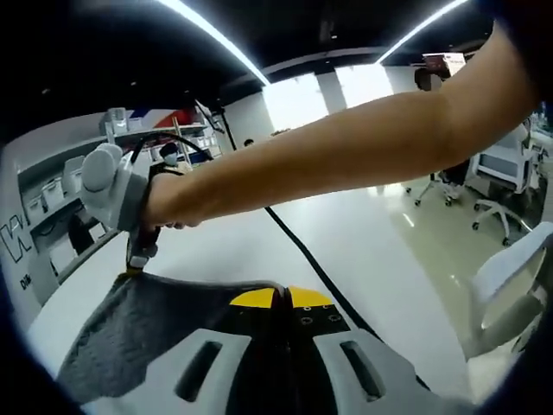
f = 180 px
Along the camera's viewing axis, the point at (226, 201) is 154 mm out.
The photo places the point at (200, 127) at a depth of 3548 mm.
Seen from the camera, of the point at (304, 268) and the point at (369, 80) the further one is the point at (369, 80).
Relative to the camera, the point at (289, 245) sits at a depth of 222 mm.
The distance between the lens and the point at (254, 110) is 4591 mm.
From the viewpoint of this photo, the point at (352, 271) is 151 mm away.
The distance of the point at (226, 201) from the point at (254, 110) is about 5241 mm.
